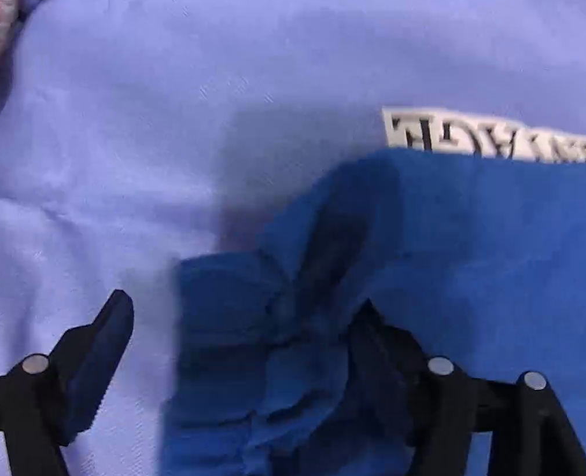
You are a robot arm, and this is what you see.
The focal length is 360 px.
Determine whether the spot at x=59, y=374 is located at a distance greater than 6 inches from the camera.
nope
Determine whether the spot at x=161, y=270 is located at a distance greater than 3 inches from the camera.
yep
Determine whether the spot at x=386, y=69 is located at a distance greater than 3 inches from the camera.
yep
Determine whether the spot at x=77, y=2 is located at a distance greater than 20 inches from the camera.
nope
